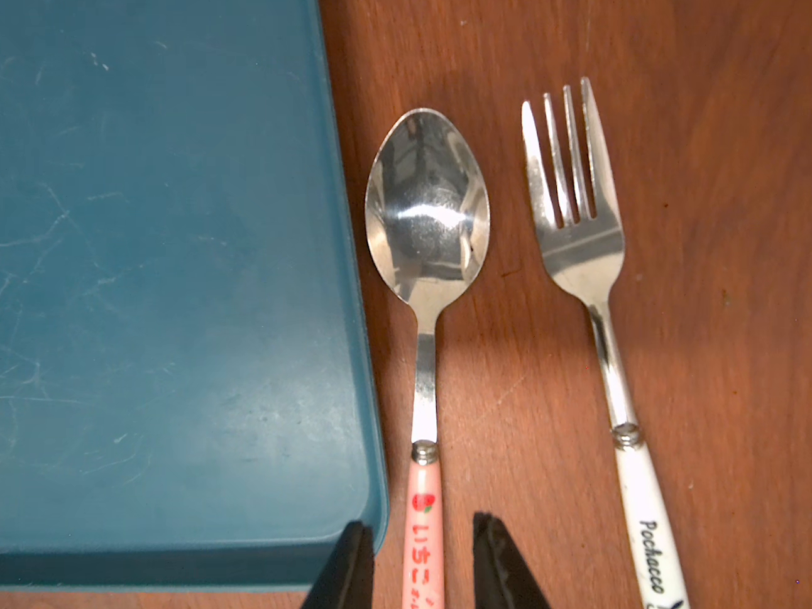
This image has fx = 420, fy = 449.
Q: Which horizontal direction in the frame leads the spoon at x=424, y=200 to the fork at x=579, y=245? Format: JSON
A: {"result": "right"}
Q: Is it true that advancing the gripper 2 cm would make its fingertips overshoot the spoon at x=424, y=200? Format: JSON
A: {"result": false}
